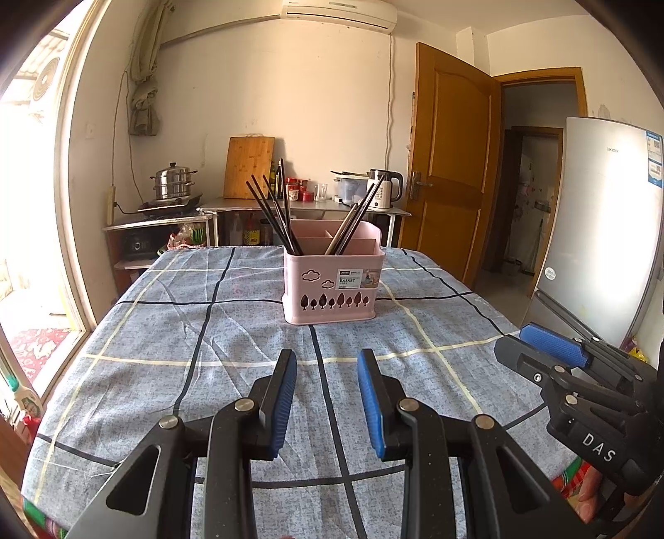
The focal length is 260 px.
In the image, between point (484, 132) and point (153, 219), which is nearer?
point (153, 219)

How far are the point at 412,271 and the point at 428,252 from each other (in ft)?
3.955

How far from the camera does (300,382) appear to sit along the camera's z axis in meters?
0.283

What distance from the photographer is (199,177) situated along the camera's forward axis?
1.499 metres

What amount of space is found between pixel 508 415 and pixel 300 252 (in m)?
0.369

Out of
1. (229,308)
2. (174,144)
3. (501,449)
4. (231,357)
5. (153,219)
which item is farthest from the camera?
(174,144)

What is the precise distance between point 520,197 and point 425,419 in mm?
3871

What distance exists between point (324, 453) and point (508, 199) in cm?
351.9

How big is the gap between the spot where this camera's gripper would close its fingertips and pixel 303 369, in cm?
18.4

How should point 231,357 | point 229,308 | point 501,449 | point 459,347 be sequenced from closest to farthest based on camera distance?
1. point 501,449
2. point 231,357
3. point 459,347
4. point 229,308

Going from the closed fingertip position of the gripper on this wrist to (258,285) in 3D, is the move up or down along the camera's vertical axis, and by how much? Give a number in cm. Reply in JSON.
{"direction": "up", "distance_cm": 4.3}

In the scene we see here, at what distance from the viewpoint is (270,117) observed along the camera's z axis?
1.418m

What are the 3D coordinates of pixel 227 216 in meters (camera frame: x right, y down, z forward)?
(-0.662, -0.482, 1.527)

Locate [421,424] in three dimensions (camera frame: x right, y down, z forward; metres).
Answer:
(0.029, 0.042, 0.068)

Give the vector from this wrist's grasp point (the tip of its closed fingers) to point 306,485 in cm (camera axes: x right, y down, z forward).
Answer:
(-1.9, 13.0, 3.8)

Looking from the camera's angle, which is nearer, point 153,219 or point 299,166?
point 153,219

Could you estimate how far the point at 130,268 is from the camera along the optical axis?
1213 mm

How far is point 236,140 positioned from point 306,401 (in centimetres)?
172.9

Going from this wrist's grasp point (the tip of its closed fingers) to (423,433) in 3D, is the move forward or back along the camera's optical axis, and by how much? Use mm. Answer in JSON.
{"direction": "back", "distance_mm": 66}

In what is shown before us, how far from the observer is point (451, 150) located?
137.5 centimetres

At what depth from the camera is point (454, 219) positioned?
5.304ft

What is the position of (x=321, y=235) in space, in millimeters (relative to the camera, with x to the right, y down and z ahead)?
(-14, -93, 428)

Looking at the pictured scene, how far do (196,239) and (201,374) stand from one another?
1.234 m

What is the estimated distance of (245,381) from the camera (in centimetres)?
27.1

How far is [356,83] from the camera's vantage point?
54.45 inches

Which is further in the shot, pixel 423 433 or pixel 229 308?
pixel 229 308

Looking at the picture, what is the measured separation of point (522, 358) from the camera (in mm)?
116
